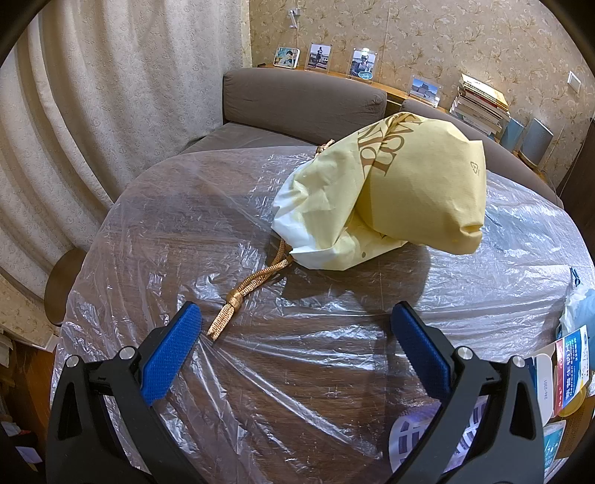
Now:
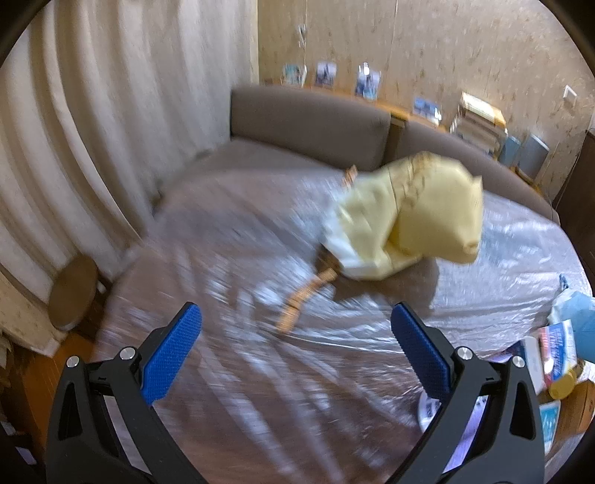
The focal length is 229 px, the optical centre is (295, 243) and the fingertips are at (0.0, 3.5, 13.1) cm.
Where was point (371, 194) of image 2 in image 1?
[331, 158]
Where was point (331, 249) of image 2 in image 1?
[280, 232]
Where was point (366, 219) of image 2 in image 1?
[323, 191]
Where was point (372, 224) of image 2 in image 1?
[330, 198]
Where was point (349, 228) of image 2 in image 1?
[302, 205]
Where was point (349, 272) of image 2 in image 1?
[302, 261]
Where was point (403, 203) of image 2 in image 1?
[372, 168]
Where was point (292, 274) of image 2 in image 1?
[239, 265]
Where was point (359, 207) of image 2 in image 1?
[316, 176]
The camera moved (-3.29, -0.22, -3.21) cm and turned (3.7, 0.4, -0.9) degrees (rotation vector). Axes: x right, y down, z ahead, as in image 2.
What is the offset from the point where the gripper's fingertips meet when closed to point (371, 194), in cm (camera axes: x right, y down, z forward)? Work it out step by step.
In image 1: (331, 158)
Lens distortion: small
Corrected for the turn = (331, 158) rotated by (-3.7, -0.4, 0.9) degrees = (330, 175)
Shift in x = 330 − 371 = -41 px
Pixels from centre = 330 − 295 = 35 px
Depth = (focal length × move right − pixels from centre × move ahead) ÷ shift = (229 × (-3.29) − 35 × (-3.21)) ÷ (-41) = (-753.41 − (-112.35)) ÷ (-41) = -641.06 ÷ (-41) = 15.6 cm
Right of the camera ≈ 5.5 cm
Down from the camera ≈ -3.5 cm
Offset = (right, down, depth) − fingertips = (5.5, -3.5, 15.6) − (0.0, 3.5, 13.1) = (5.5, -7.0, 2.5) cm
If I closed now, would that point be between the fingertips? no
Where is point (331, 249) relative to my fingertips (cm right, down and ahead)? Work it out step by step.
In image 1: (280, 232)
Lens distortion: small
Corrected for the turn = (280, 232) rotated by (-3.7, -0.4, 0.9) degrees = (278, 247)
Shift in x = 278 − 331 = -53 px
Pixels from centre = 278 − 295 = -17 px
Depth = (focal length × move right − pixels from centre × move ahead) ÷ shift = (229 × (-3.29) − (-17) × (-3.21)) ÷ (-53) = (-753.41 − 54.57) ÷ (-53) = -807.98 ÷ (-53) = 15.2 cm
Right of the camera = (x − centre x) × depth ÷ focal length = (331 − 295) × 15.2 ÷ 229 = 2.4 cm
Down from the camera = (y − centre y) × depth ÷ focal length = (249 − 243) × 15.2 ÷ 229 = 0.4 cm
Offset = (right, down, depth) − fingertips = (2.4, 0.4, 15.2) − (0.0, 3.5, 13.1) = (2.4, -3.1, 2.1) cm
If I closed now, would that point be between the fingertips? no
